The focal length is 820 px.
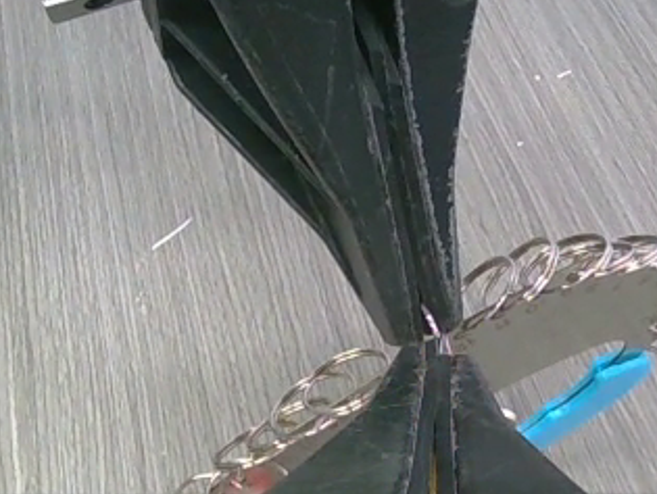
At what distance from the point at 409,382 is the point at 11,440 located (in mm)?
254

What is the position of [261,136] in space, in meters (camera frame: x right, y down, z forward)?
(-0.013, -0.022, 0.171)

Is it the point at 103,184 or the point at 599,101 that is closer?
the point at 103,184

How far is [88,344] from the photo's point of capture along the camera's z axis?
1.176 ft

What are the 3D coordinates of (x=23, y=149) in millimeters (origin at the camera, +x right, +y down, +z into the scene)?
(-145, -47, 419)

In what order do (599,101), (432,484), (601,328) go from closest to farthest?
(432,484), (601,328), (599,101)

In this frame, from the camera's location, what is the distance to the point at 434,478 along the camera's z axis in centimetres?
8.7

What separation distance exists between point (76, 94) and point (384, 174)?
0.334m

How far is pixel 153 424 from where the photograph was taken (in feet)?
1.110

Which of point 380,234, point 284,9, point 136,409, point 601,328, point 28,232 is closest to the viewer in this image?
point 284,9

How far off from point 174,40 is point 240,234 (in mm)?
232

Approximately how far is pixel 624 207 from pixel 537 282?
0.260 meters

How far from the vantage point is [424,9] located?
0.125 meters

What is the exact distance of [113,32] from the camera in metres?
0.470

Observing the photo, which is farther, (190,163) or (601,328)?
(190,163)

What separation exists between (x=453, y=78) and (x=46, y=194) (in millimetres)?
306

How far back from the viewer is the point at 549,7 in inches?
19.89

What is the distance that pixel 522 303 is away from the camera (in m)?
0.182

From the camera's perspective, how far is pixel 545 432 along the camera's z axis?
26.2 centimetres

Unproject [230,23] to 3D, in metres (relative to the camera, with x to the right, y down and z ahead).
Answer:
(-0.013, -0.030, 0.115)

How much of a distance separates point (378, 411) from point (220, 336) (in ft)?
0.844

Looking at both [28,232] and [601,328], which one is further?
[28,232]

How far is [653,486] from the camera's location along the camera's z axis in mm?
325
